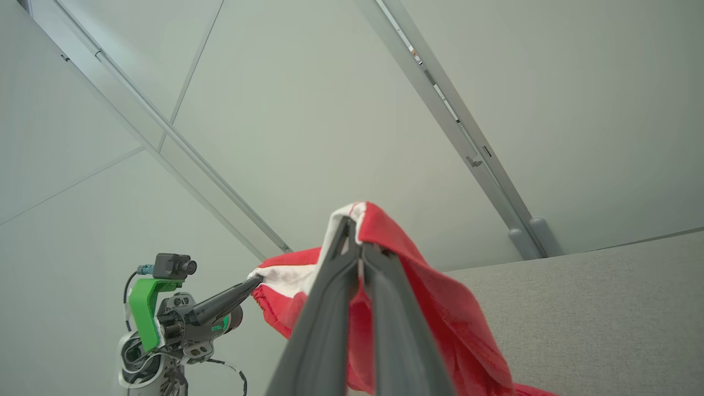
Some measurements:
Operator: Find the distance between pixel (381, 91) and the camera.
Robot: 690 mm.
Operator: Which is nearest the camera out of pixel (209, 235) and pixel (223, 352)?
Robot: Pixel (223, 352).
Operator: Given pixel (562, 99) and pixel (166, 236), return the one closer to the camera.
Robot: Pixel (562, 99).
